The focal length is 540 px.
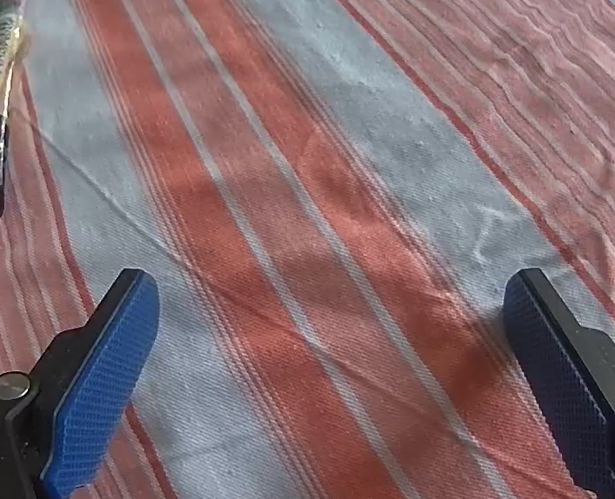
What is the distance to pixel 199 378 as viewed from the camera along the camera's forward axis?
4.80 inches

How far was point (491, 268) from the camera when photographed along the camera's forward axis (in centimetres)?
12.4

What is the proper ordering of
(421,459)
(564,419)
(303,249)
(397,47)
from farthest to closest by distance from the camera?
(397,47) > (303,249) > (421,459) > (564,419)

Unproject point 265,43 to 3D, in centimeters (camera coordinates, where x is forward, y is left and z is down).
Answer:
(15.8, 1.3, -6.4)

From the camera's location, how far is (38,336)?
5.11 inches

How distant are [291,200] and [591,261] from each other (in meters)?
0.078

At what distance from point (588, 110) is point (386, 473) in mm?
112

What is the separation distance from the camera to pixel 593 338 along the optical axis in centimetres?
8.4

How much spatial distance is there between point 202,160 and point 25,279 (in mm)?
61

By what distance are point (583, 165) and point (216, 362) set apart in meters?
0.107

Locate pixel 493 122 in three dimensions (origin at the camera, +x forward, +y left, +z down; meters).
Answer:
(0.139, -0.051, -0.034)

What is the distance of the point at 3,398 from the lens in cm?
7.3

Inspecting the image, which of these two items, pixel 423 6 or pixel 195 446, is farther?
pixel 423 6

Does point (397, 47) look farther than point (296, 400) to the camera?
Yes

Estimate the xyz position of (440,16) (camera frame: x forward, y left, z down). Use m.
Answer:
(0.155, -0.043, -0.073)

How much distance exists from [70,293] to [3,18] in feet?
0.352

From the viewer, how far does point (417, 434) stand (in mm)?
112

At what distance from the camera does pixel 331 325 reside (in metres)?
0.124

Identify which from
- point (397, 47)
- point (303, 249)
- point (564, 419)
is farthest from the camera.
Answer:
point (397, 47)

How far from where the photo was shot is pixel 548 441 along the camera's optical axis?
0.108m

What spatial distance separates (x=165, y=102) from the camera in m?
0.154

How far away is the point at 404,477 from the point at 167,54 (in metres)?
0.141
